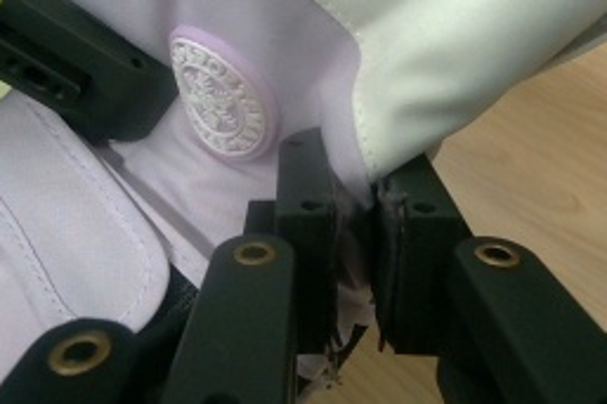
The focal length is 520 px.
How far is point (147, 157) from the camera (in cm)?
11.4
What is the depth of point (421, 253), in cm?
7.9
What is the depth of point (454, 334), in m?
0.076
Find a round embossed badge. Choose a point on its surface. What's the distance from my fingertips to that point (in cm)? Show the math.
Where the fingertips would meet: at (335, 180), depth ≈ 11.2 cm
Round embossed badge: at (227, 100), depth ≈ 9.9 cm
Ahead = object depth − fingertip depth = 9.9 − 11.2 = -1.3 cm
Right of the fingertips ≈ -2.2 cm
Down from the fingertips ≈ -1.6 cm
Straight-line distance = √(ahead² + right² + down²) = √((-1.3)² + (-2.2)² + (-1.6)²) = 3.0 cm
